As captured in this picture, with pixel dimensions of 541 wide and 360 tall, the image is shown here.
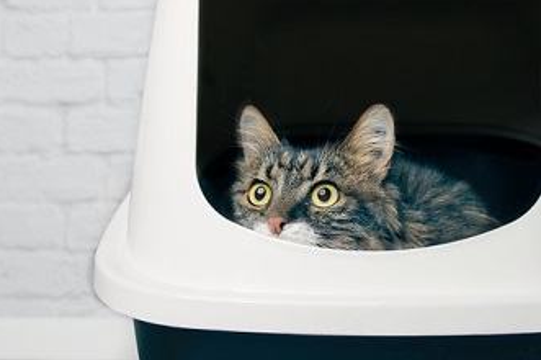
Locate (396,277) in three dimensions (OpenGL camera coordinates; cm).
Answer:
(11, -8, -101)

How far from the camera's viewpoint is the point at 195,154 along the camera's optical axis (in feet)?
3.51

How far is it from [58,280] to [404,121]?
92 cm

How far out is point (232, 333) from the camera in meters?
1.02

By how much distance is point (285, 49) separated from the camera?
1.16 metres

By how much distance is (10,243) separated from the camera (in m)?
1.90

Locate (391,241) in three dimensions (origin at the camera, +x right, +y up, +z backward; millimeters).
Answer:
(113, -57, -1117)

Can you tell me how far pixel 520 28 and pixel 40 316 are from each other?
1.05 m

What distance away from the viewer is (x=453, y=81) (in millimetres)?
1150

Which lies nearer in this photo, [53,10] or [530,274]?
[530,274]

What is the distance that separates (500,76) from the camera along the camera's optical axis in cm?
113

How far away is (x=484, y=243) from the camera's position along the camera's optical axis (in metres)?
1.03

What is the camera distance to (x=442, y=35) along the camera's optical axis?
1157 mm

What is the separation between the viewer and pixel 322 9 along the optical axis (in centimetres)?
117

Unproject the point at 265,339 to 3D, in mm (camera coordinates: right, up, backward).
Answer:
(-5, -137, -1025)

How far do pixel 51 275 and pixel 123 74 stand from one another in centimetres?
35

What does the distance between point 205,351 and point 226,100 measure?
236mm

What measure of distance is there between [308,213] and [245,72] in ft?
0.49

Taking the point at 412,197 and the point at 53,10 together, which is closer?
the point at 412,197

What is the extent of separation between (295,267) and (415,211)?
19 centimetres

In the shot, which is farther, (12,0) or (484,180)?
(12,0)
